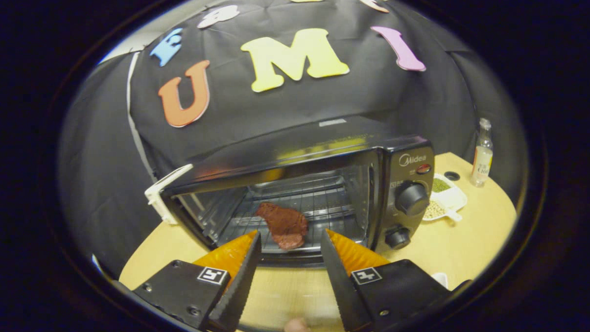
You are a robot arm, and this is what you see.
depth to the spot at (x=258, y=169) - 13.2 centimeters
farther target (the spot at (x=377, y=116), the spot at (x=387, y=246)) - the spot at (x=377, y=116)
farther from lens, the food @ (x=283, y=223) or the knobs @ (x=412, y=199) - the food
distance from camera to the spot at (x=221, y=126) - 53.8 centimeters
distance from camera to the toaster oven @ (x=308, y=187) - 35.6 centimeters
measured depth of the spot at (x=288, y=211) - 24.8 centimeters
